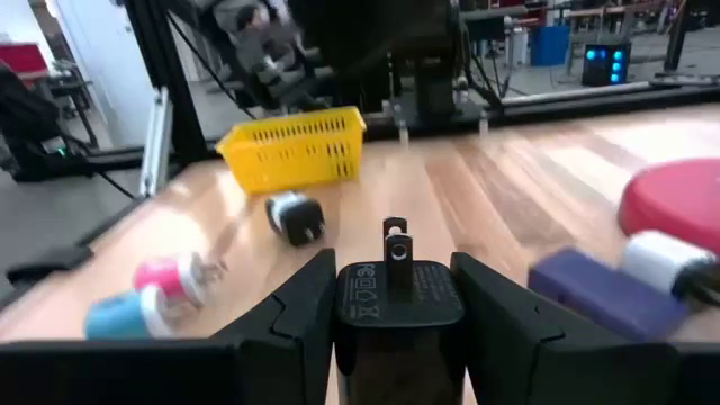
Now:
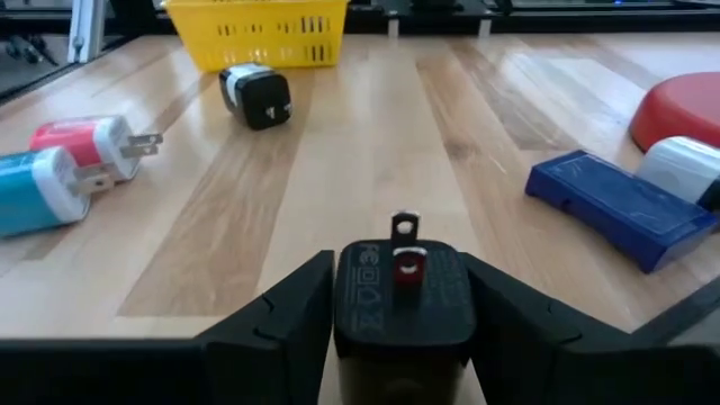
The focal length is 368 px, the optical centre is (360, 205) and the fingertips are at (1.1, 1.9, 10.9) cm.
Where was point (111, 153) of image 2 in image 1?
[192, 286]
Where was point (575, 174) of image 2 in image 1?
[565, 271]
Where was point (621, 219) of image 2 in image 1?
[606, 311]
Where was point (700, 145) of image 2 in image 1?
[666, 239]
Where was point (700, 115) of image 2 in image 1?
[670, 206]
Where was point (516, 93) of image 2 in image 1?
[516, 189]
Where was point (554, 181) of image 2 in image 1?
[548, 279]
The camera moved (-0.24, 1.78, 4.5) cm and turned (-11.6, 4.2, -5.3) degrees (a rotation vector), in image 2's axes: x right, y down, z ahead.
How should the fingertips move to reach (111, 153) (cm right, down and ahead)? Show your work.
Same point in image 1: (192, 286)
Lens distortion: small
Without the rotation = (192, 286) rotated by (11.6, -4.2, 5.3) degrees = (158, 195)
Shift in x = 158 - 111 = 47 px
Pixels from centre = 158 - 360 = -202 px
Depth = (focal length · move right - pixels from centre · move ahead) / shift = (368 · (-0.24) - (-202) · 4.5) / 47 = (-88.32 - (-909)) / 47 = 820.68 / 47 = 17.5 cm
Right of the camera ≈ -12.0 cm
Down from the camera ≈ -2.5 cm
From the fingertips = (right, down, depth) - fingertips = (-12.0, -2.5, 17.5) - (1.1, 1.9, 10.9) = (-13.1, -4.4, 6.6) cm
Between the fingers? no
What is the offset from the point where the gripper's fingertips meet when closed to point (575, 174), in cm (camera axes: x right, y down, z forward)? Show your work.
Same point in image 1: (565, 271)
Lens distortion: small
Without the rotation = (565, 271) rotated by (11.6, -4.2, 5.3) degrees = (524, 211)
Shift in x = 524 - 575 = -51 px
Pixels from centre = 524 - 360 = 164 px
Depth = (focal length · move right - pixels from centre · move ahead) / shift = (368 · (-0.24) - 164 · 4.5) / (-51) = (-88.32 - 738) / (-51) = -826.32 / (-51) = 16.2 cm
Right of the camera = (x - centre x) · depth / focal length = (575 - 360) · 16.2 / 368 = 9.5 cm
Down from the camera = (y - centre y) · depth / focal length = (174 - 205) · 16.2 / 368 = -1.4 cm
From the fingertips = (right, down, depth) - fingertips = (9.5, -1.4, 16.2) - (1.1, 1.9, 10.9) = (8.4, -3.3, 5.3) cm
Between the fingers? no
